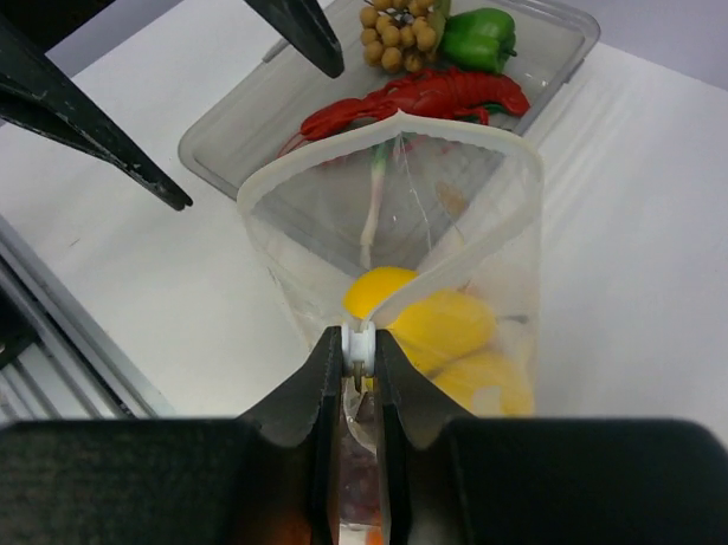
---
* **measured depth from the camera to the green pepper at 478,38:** 551 millimetres
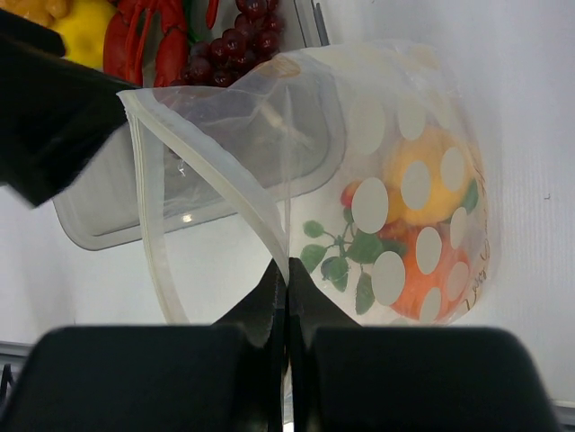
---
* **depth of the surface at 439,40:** 308 millimetres
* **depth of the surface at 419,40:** 313 millimetres
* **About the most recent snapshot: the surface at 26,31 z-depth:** 201 millimetres
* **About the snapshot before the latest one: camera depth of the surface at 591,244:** 491 millimetres
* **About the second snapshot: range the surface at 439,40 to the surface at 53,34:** 297 millimetres
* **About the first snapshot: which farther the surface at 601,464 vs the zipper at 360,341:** the zipper at 360,341
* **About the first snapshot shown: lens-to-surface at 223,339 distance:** 488 millimetres
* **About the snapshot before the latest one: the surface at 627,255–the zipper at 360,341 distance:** 447 millimetres
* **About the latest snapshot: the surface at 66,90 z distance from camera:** 156 millimetres
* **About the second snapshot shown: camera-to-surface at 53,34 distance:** 216 millimetres
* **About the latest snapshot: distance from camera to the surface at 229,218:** 396 millimetres
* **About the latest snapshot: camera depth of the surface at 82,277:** 487 millimetres
